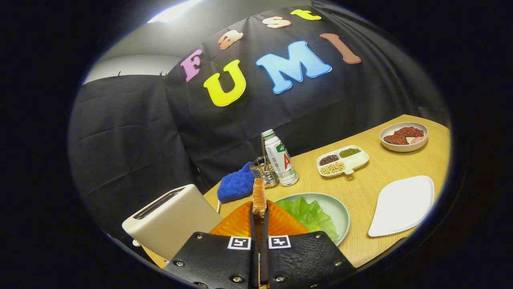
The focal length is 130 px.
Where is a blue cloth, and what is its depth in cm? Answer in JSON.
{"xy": [236, 186], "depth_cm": 43.2}
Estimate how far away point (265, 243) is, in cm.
6.3
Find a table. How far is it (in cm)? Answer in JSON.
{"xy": [361, 192], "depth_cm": 20.7}
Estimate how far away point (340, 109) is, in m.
0.560
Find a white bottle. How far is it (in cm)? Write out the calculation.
Location: (281, 158)
Edge pixels: (270, 162), (288, 153)
Span in the image = √((288 − 270)² + (162 − 153)²) = 20 px
Actual span ≈ 6.3 cm
Distance = focal length × actual span ÷ span in the image = 130 × 6.3 ÷ 20 = 41.0 cm
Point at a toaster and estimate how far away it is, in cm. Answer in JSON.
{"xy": [172, 222], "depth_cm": 13.8}
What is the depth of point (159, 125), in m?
0.836
